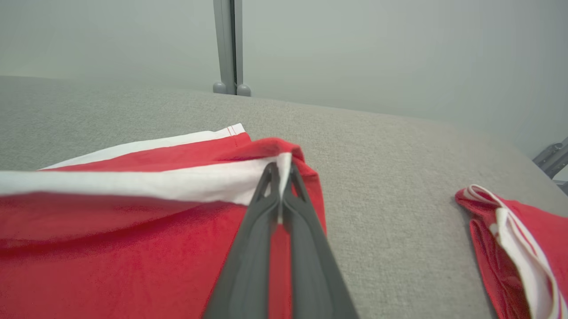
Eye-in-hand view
the grey post located at x=228, y=44 distance to camera: 57.1 cm.
distance camera to the spot at pixel x=112, y=39: 56.7 cm.
distance from the grey post located at x=228, y=44 to the spot at pixel x=356, y=141: 46.7 cm.
measured depth of the spot at pixel x=104, y=157: 20.5 cm.
